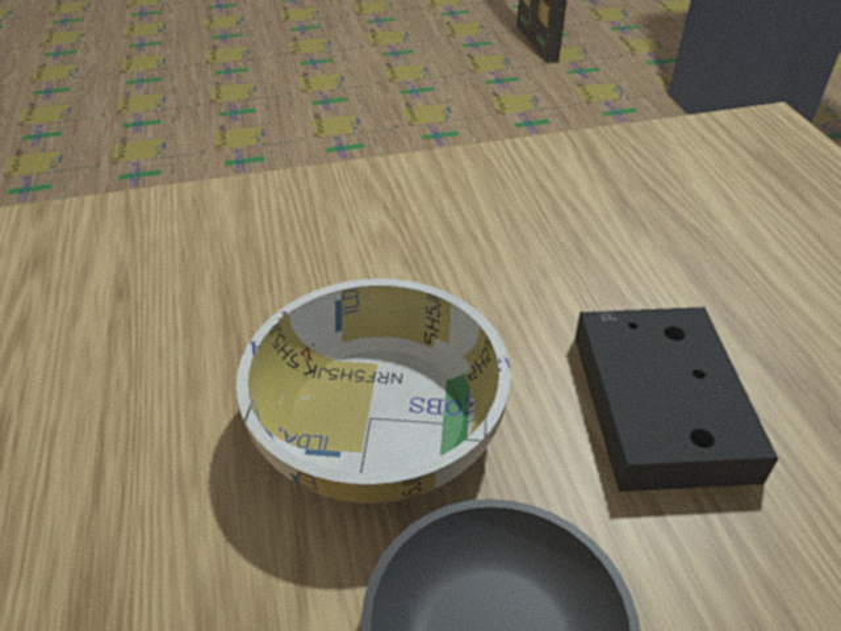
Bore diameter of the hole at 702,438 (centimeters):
0.9
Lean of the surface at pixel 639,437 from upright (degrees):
90
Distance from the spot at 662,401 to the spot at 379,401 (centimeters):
10.9
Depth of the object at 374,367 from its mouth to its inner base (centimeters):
2.6
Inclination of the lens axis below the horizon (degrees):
44
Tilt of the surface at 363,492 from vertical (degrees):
6
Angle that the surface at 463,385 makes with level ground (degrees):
41
